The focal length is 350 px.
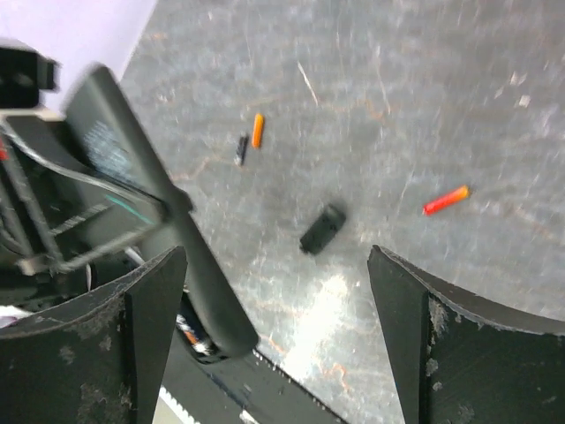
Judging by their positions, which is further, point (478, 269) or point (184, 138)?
point (184, 138)

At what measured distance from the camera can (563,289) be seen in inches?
11.06

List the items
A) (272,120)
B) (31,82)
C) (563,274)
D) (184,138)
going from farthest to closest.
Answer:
(184,138), (272,120), (563,274), (31,82)

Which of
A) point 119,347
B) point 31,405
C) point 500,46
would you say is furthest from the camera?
point 500,46

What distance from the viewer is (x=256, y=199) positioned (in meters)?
0.434

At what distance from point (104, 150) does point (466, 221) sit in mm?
306

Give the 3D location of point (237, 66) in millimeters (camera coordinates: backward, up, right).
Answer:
(-493, 209, -63)

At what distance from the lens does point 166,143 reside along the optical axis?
1.738ft

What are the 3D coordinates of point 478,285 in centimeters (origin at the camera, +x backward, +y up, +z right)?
(-30.8, -6.6, 17.8)

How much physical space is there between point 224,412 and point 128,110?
1.154 ft

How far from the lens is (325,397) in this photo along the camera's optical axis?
351 millimetres

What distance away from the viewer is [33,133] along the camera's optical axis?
0.206 meters

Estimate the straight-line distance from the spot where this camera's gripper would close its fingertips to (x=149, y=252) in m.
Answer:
0.088

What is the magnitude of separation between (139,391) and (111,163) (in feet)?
0.448

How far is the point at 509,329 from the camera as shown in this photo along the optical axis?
0.062 metres

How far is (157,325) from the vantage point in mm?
115

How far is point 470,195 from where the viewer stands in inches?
12.79

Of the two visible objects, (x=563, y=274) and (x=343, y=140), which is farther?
(x=343, y=140)

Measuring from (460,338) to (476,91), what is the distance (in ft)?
1.114

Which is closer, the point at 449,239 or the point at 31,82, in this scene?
the point at 31,82

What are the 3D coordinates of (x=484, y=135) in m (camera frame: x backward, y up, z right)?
(-0.329, 0.074, 0.196)

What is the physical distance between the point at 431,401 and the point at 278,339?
1.021 feet

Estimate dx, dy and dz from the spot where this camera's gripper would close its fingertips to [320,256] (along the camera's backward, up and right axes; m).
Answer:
(-0.232, -0.030, 0.046)

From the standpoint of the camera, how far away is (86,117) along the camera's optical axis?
0.644 feet

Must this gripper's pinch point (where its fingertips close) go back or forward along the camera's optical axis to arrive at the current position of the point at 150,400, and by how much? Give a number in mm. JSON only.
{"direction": "back", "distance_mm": 40}

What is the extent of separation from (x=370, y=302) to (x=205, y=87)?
0.381 meters

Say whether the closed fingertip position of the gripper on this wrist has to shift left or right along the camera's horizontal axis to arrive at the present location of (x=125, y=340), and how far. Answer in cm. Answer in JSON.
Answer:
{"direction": "left", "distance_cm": 4.0}
